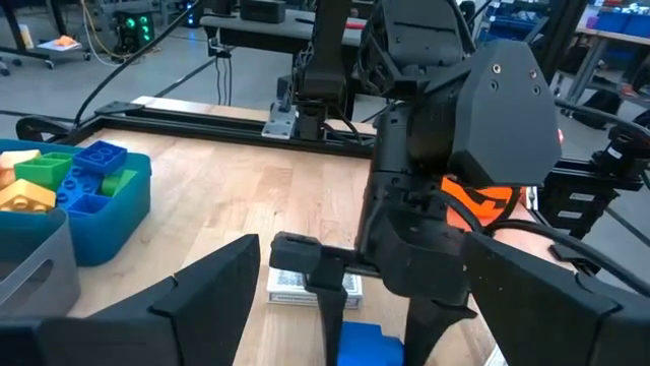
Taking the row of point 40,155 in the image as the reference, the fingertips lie below it.
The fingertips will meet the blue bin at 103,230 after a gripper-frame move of 22.2cm left, 8.8cm down and 17.7cm forward.
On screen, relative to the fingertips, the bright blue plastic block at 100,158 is higher.
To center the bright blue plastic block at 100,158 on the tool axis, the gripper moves 25.9cm left and 3.7cm down.
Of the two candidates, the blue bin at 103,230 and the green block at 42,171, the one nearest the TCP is the blue bin.
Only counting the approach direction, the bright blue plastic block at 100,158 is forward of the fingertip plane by 24.6cm.
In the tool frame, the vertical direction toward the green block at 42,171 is down.
